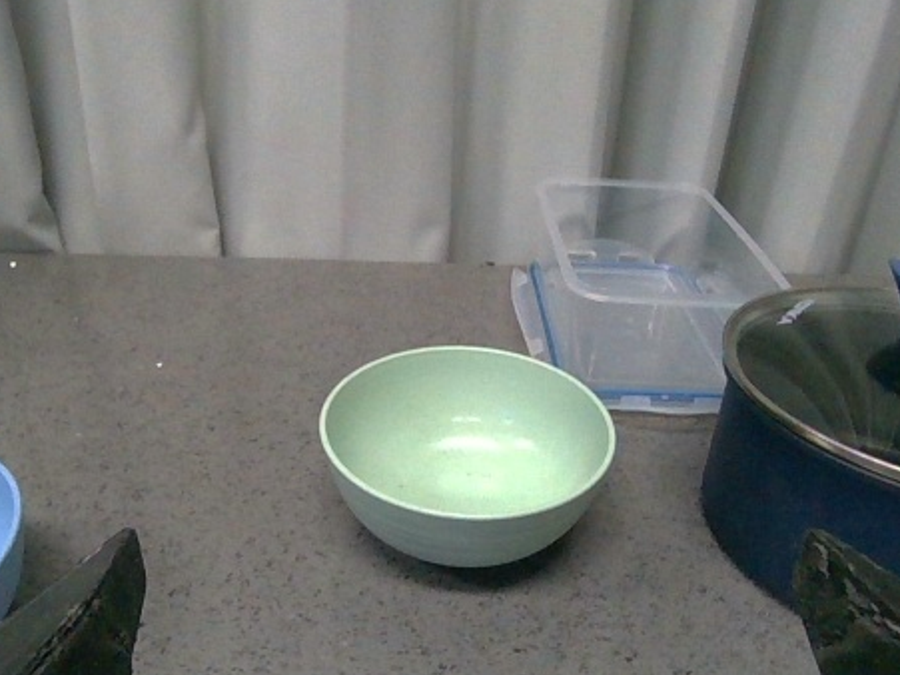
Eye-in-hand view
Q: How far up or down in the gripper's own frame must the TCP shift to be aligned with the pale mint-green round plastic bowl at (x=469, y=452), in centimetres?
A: down 18.5
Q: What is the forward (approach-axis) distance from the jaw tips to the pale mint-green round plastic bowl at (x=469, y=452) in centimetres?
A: 27.8
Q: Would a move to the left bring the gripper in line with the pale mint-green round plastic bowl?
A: no
